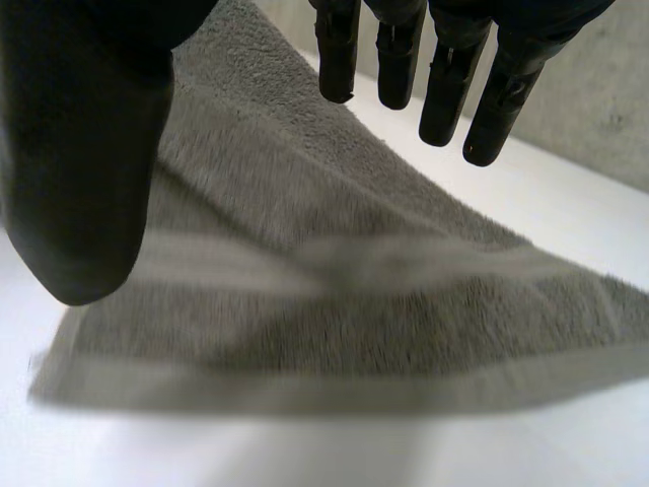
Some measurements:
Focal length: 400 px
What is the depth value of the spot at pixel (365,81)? 74.0 cm
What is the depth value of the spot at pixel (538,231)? 44.0 cm
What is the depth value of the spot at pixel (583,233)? 44.8 cm
